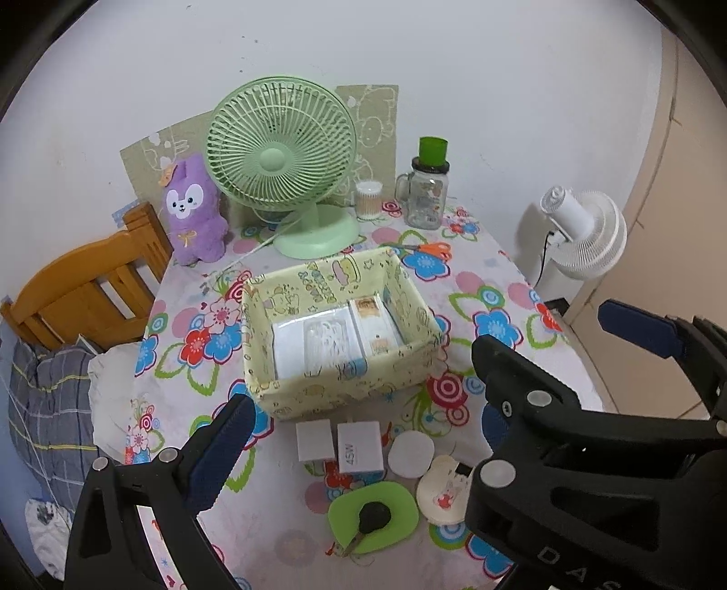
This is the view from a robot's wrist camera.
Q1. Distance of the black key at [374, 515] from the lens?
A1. 23 centimetres

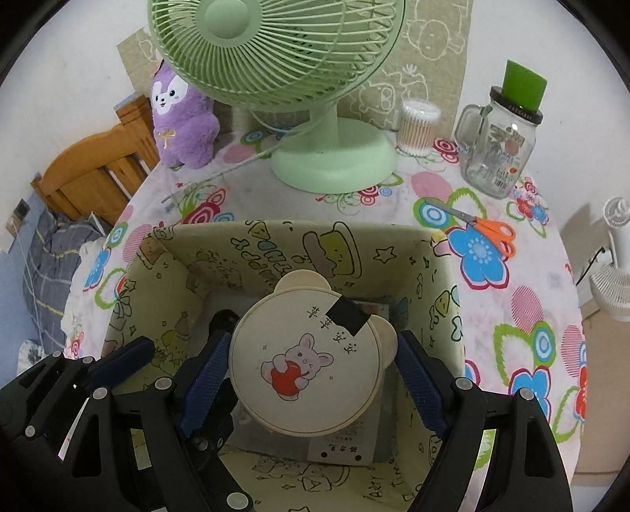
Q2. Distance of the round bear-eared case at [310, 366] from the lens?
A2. 11 centimetres

